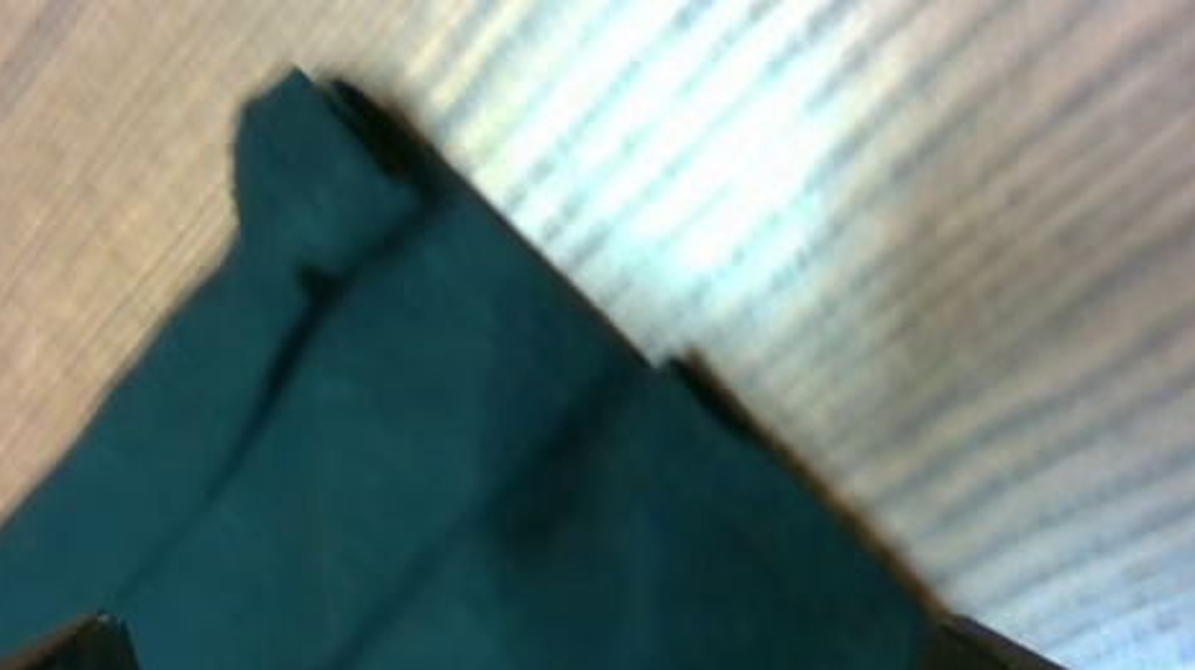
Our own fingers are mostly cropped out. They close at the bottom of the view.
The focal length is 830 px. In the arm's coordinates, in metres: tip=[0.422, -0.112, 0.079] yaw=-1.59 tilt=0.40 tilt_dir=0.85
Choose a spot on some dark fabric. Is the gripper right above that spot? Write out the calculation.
Dark fabric: pixel (495, 599)
Spot straight below the gripper: (646, 452)
Offset right in the image ≈ -0.034 m
Offset up in the image ≈ -0.040 m
Image right, in the arm's axes = (cos(yaw), sin(yaw)) = (cos(-1.59), sin(-1.59)) = (-0.019, -1.000)
Image up, in the arm's axes = (-sin(yaw), cos(yaw)) = (1.000, -0.019)
Move = offset right × image right + offset up × image up = -0.034 × (-0.019, -1.000) + (-0.040) × (1.000, -0.019) = (-0.039, 0.035) m
New position = tip + move = (0.422, -0.112) + (-0.039, 0.035) = (0.383, -0.077) m
Length of the move = √((-0.039)² + 0.035²) = 0.052 m
Lined up (within 0.02 m)? 0.052 ≥ 0.02, so no
